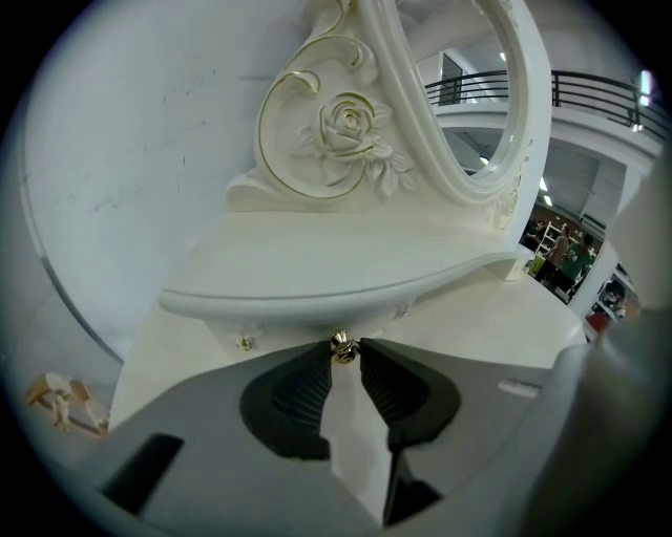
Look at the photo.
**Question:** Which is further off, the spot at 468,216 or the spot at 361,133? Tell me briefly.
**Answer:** I'd go with the spot at 468,216.

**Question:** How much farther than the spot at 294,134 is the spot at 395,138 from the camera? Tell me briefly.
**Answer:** My estimate is 3.3 cm.

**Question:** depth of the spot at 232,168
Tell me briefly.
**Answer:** The spot at 232,168 sits about 13.7 cm away.

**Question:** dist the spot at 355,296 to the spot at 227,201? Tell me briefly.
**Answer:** Around 17.6 cm, point to point.

